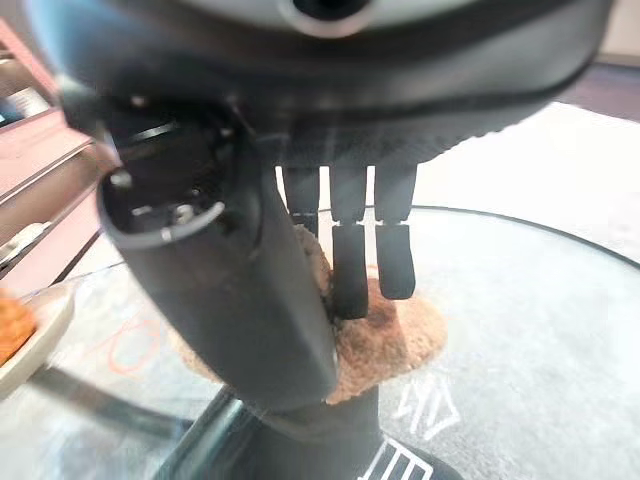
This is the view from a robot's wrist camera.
- Say the depth of point (457, 345).
[A] 2 inches
[B] 1 inch
[C] 6 inches
[D] 3 inches
- [C]
- What's the camera depth reading for point (343, 463)?
[A] 55 inches
[B] 25 inches
[C] 12 inches
[D] 5 inches
- [D]
- distance from point (606, 377) to point (405, 227)?
[A] 4 inches
[B] 3 inches
- [A]
- Distance of point (294, 399) from the lens?
[A] 3 inches
[B] 6 inches
- [A]
- Determine the distance from point (294, 399) to point (343, 463).
[A] 3 inches
[B] 1 inch
- [A]
- How far is point (405, 227) from me, looking through this camera?
[A] 3 inches
[B] 4 inches
[C] 2 inches
[D] 6 inches
- [B]
- What distance is there between point (364, 323) and point (457, 345)?
[A] 3 inches
[B] 2 inches
[C] 6 inches
- [A]
- Which is nearest the camera out of point (301, 46) and point (364, 323)?
[A] point (364, 323)
[B] point (301, 46)
- [B]
